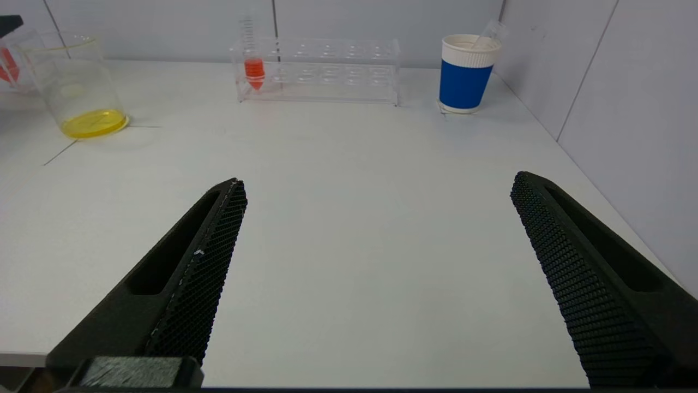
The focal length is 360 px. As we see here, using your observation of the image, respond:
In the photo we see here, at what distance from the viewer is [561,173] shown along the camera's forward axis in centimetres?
39.4

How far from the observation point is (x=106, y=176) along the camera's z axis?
372mm

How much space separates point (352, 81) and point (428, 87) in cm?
12.6

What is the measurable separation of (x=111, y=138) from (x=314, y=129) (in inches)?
9.77

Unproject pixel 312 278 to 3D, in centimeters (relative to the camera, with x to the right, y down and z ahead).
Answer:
(-3.0, 5.9, 27.1)

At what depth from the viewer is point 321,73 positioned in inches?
23.61

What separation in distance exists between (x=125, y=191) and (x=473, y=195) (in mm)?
347

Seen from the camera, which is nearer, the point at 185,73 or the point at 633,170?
the point at 633,170

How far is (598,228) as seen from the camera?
9.3 centimetres

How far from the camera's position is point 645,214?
311 millimetres

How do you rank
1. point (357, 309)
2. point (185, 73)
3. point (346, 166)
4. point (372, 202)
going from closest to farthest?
point (357, 309) < point (372, 202) < point (346, 166) < point (185, 73)

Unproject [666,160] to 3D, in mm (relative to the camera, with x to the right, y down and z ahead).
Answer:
(260, -34, 291)

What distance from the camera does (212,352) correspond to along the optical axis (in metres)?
0.223

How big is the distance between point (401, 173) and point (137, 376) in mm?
342

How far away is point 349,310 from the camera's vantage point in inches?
9.82

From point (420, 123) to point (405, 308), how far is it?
11.66 inches

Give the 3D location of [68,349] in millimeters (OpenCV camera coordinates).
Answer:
(-52, 27, 65)

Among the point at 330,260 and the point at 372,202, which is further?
the point at 372,202

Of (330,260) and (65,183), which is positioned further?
(65,183)

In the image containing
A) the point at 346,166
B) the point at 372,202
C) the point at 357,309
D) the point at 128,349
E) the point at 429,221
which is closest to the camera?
the point at 128,349

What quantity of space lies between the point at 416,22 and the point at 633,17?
14.35 inches

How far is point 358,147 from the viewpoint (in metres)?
0.427

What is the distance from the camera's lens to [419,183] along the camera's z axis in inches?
14.59
